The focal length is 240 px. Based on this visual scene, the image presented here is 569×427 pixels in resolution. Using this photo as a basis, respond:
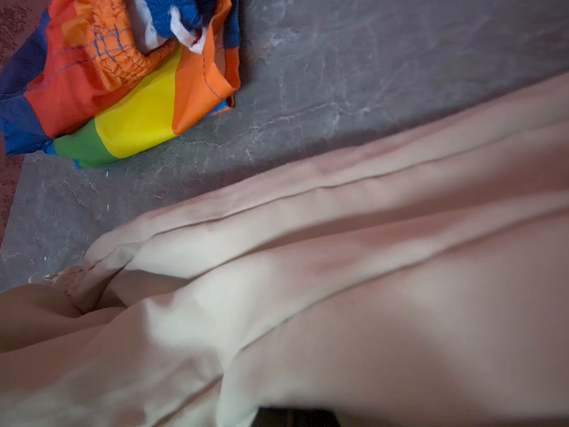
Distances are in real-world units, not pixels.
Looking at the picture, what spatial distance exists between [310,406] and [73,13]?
0.218 meters

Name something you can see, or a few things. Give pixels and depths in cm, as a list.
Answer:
- rainbow-striped shorts [112, 93]: 15.5 cm

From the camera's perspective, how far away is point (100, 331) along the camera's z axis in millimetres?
122

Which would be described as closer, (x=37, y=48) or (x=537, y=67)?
(x=537, y=67)

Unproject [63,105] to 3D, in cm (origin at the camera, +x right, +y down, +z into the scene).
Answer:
(-13.8, -6.4, 15.2)

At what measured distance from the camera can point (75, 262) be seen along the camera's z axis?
0.238 m

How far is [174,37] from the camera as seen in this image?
0.484 ft

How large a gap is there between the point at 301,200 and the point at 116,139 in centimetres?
15.2

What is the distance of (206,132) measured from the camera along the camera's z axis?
0.160 metres

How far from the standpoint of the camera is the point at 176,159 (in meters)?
0.173

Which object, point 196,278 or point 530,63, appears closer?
point 530,63

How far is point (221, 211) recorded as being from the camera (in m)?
0.107

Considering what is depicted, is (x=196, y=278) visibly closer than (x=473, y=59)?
No

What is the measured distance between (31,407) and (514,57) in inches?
8.86

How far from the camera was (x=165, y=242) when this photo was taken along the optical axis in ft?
0.380

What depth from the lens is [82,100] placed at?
0.151m

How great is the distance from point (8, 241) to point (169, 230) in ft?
1.322

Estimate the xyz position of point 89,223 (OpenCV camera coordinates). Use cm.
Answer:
(-18.4, 0.9, 23.1)
